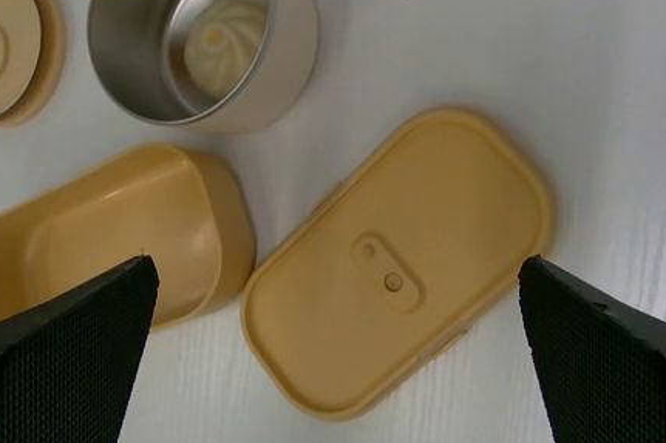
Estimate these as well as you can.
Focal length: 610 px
Figure out whether the steel bowl at 141,20 lies left or right of the hand. Use a full sentence.
Answer:
Relative to the end effector, the steel bowl at 141,20 falls on the left.
Going 0.17 m along the direction the fingers point: short of the steel bowl at 141,20 still?
Answer:
Yes.
